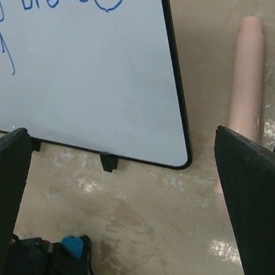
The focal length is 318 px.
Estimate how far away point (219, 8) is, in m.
0.418
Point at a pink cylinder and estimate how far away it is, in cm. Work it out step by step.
Pixel: (247, 75)
Edge pixels: (233, 78), (263, 79)
Size in the image = √((263 - 233)² + (79 - 78)²) = 30 px
Physical size ≈ 3.2 cm
Distance = focal length · physical size / size in the image = 318 · 3.2 / 30 = 33.9 cm
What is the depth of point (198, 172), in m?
0.387
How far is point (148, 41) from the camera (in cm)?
29.1
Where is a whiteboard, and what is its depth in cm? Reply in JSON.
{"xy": [62, 59], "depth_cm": 36.0}
